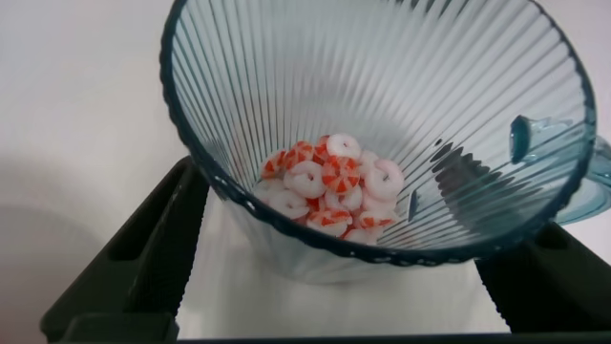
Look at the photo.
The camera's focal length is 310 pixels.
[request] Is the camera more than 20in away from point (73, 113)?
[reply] no
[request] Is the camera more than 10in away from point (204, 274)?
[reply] no
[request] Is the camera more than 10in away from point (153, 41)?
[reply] no
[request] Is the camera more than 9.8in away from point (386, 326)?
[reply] no
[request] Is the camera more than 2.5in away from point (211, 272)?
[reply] yes
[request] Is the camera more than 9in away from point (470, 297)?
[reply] no
